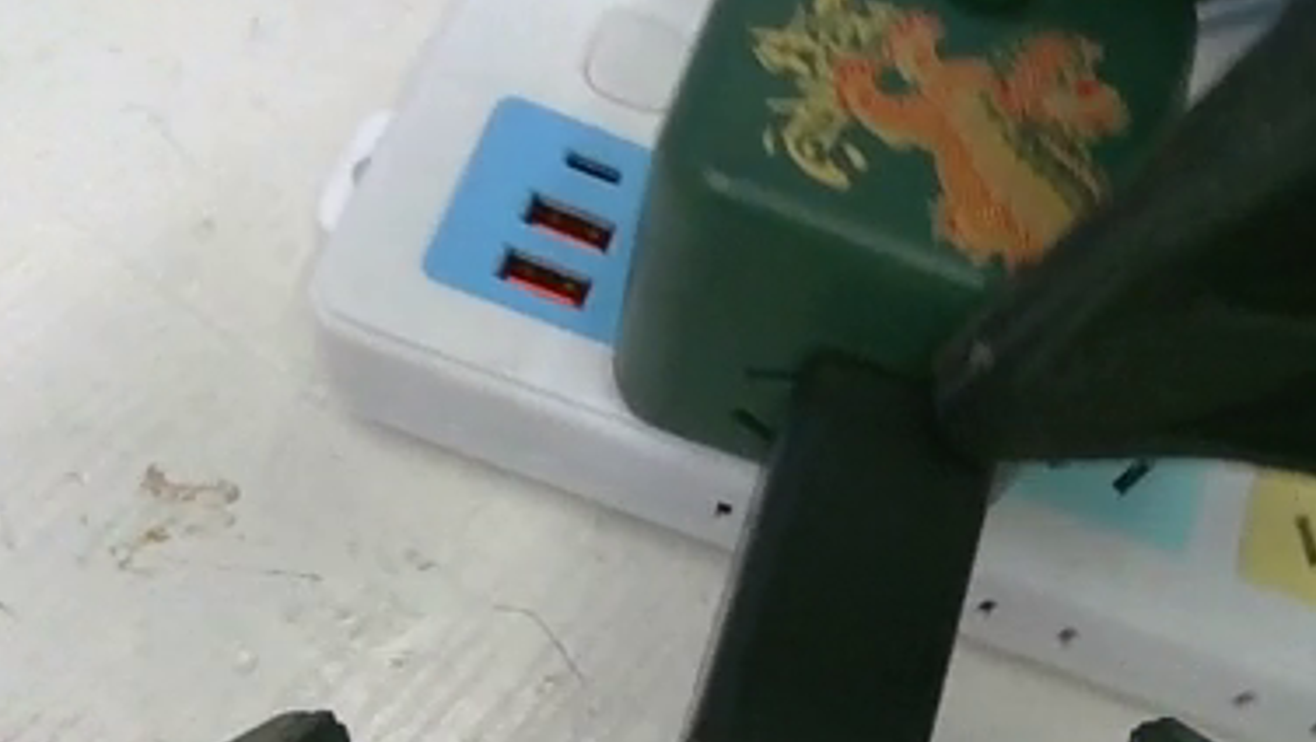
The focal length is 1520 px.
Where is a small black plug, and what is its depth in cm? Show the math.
Pixel: (869, 519)
Endpoints: (734, 573), (955, 640)
Apparent size = sqrt((955 - 734)^2 + (640 - 573)^2) = 231 px
True size: about 2.5 cm
Depth = focal length * true size / apparent size = 1520 * 2.5 / 231 = 16.5 cm
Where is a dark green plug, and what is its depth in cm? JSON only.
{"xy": [939, 64], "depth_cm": 16.9}
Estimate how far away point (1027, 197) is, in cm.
16.5
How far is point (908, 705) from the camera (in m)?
0.163
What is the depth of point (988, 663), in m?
0.254
